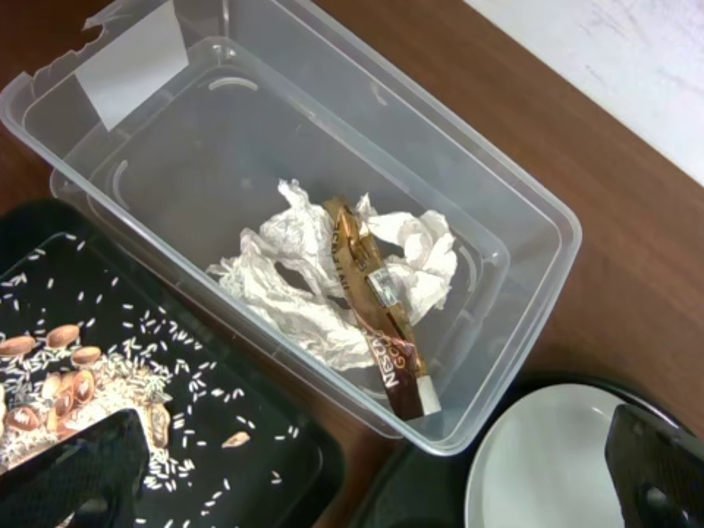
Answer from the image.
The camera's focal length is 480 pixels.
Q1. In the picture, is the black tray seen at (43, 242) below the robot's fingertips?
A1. no

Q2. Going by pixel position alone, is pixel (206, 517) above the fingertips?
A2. no

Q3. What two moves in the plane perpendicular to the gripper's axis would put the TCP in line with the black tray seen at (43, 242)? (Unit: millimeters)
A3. left by 234 mm, down by 58 mm

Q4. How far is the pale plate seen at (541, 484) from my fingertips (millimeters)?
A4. approximately 331 mm

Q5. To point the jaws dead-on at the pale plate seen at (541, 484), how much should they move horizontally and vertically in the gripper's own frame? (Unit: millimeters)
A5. right by 126 mm, down by 244 mm

